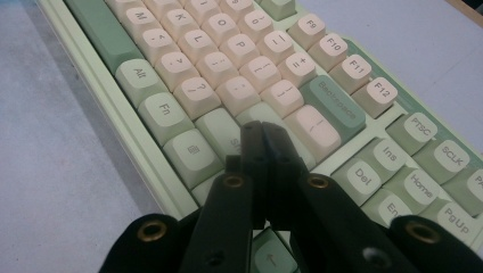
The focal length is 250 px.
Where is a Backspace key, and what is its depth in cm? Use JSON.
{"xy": [333, 107], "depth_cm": 12.5}
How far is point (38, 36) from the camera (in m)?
0.149
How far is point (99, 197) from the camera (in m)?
0.114
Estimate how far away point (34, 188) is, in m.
0.110
